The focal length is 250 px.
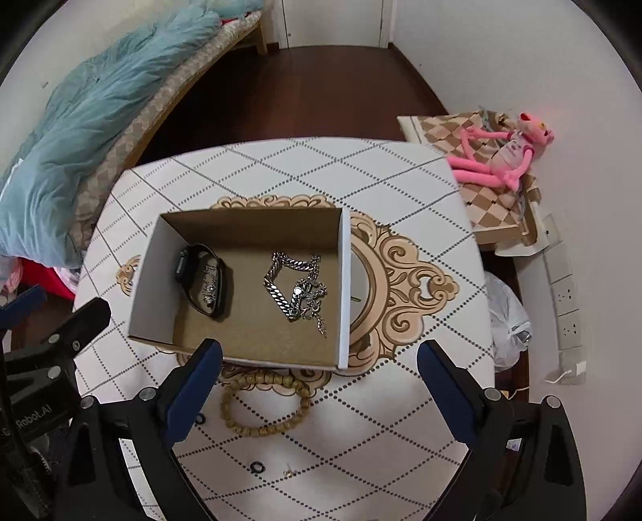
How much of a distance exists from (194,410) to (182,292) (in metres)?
0.194

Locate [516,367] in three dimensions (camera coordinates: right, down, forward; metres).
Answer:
(0.602, 0.291, 0.533)

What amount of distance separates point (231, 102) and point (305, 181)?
51.02 inches

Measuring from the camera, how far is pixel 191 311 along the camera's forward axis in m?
0.231

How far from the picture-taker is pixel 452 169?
0.567 metres

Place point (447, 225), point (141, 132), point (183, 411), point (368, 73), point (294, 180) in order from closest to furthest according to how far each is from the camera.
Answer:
point (183, 411) → point (447, 225) → point (294, 180) → point (141, 132) → point (368, 73)

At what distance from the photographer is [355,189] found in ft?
0.916

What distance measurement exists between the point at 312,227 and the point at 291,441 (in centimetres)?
19.6

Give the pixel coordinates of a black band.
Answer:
(183,267)

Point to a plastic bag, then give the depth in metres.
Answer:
[506,313], 0.488 metres

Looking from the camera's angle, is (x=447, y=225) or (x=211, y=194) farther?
(x=211, y=194)

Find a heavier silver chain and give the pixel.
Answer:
[281,297]

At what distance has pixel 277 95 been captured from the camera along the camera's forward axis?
111.4 cm

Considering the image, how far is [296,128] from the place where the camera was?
98.7 cm

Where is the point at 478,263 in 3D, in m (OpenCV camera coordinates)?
(0.181, -0.010, 0.240)

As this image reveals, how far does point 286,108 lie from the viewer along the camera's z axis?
1.056m

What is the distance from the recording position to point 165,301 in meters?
0.210

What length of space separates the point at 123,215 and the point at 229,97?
1.314 m

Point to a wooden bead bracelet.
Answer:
[261, 431]

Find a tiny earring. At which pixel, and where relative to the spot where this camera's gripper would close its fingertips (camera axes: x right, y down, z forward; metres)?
(288, 473), offset (-0.030, 0.151, 0.044)

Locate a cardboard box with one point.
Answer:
[344,289]

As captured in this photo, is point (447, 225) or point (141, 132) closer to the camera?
point (447, 225)

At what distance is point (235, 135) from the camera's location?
991 mm
